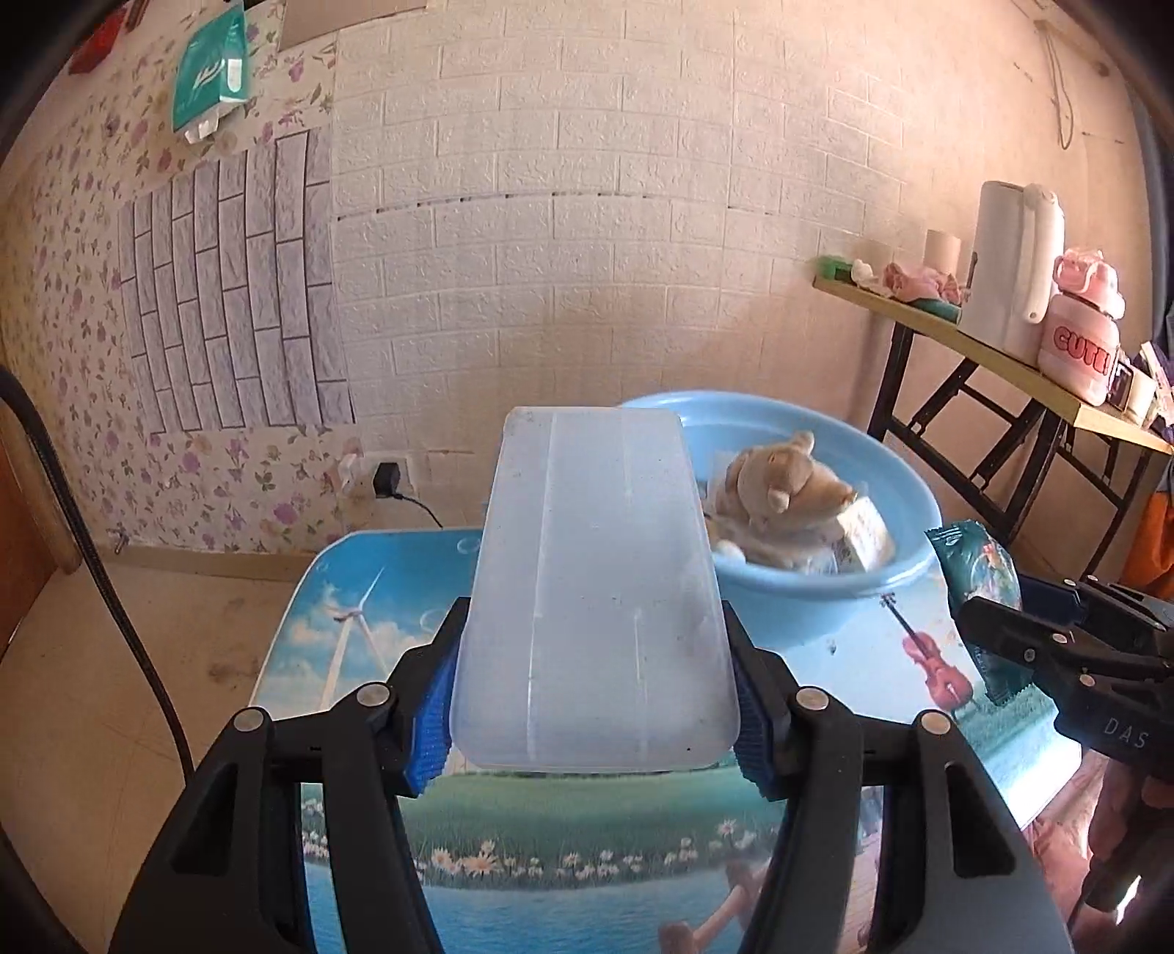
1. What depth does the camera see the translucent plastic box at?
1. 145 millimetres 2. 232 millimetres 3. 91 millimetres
3. 91 millimetres
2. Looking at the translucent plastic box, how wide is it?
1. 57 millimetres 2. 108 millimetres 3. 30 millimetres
1. 57 millimetres
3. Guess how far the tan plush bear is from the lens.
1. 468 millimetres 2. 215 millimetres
2. 215 millimetres
